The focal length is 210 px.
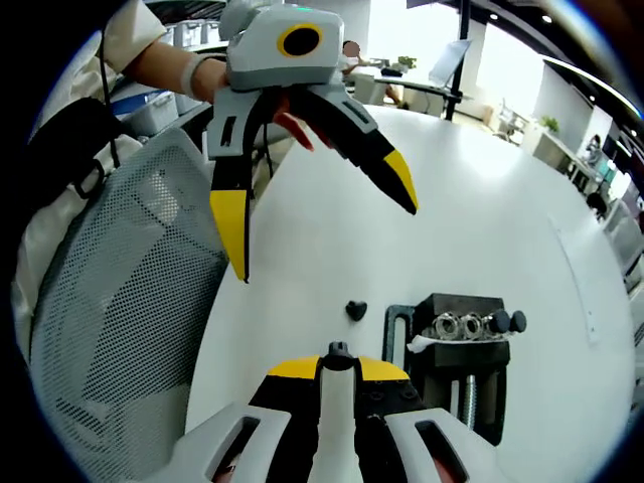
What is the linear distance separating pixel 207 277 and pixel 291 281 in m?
0.120

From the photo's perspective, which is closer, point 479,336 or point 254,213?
point 479,336

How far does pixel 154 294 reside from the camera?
0.169 meters

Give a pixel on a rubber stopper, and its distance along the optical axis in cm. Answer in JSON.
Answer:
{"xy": [339, 350], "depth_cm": 12.3}

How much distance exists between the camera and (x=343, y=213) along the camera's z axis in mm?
267

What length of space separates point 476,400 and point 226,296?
10.11 inches

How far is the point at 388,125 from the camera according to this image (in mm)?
459

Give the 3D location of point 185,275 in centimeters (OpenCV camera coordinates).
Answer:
(-17.5, 2.5, 21.2)

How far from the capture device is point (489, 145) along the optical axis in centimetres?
45.9

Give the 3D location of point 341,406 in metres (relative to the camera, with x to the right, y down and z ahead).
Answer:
(0.008, 0.127, 0.146)

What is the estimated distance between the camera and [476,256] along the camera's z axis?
0.229 m

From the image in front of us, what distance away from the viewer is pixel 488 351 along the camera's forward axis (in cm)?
12.5

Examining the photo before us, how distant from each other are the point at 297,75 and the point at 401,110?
0.627 metres

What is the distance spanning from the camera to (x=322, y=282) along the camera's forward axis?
0.213m

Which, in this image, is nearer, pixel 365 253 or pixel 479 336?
pixel 479 336

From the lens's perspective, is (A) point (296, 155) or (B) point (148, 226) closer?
(B) point (148, 226)

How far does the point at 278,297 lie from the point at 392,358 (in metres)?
0.122

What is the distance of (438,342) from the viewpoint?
0.435 feet
